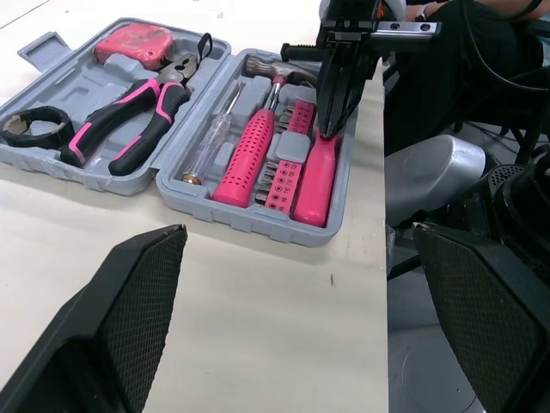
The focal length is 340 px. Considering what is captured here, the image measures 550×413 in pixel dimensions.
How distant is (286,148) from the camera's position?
24.5cm

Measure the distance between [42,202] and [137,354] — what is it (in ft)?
0.634

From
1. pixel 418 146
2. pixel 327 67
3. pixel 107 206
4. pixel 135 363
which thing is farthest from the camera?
pixel 418 146

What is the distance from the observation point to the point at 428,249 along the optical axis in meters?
0.093

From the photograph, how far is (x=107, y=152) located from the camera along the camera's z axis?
0.233 metres

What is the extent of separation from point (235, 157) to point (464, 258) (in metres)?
0.184

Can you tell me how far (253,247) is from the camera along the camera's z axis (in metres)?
0.212

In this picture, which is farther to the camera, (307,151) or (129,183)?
(307,151)

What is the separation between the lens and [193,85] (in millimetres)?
286

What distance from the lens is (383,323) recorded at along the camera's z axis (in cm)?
19.2

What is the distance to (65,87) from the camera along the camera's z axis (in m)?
0.271

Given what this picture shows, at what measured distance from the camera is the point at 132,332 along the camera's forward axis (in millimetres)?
66

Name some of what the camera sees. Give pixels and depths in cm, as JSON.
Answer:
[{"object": "spare handle", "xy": [317, 181], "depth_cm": 22.7}, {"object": "screwdriver", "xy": [215, 138], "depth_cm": 24.9}]

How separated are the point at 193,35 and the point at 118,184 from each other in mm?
202

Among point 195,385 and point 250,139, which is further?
point 250,139

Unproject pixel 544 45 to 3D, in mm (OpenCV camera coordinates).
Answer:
(711, -432, 868)

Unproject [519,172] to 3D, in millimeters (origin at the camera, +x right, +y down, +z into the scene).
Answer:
(207, -31, 279)

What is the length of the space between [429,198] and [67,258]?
353 mm
